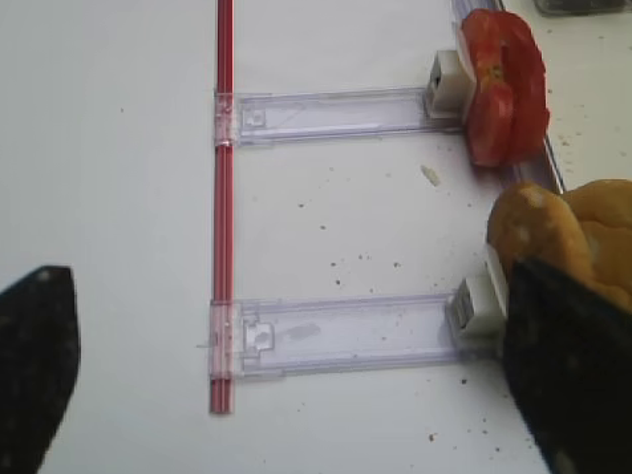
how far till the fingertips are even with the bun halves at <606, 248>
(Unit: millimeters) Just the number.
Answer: 144
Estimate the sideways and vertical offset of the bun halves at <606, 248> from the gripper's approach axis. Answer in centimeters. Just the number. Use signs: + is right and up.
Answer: (13.7, -6.9)
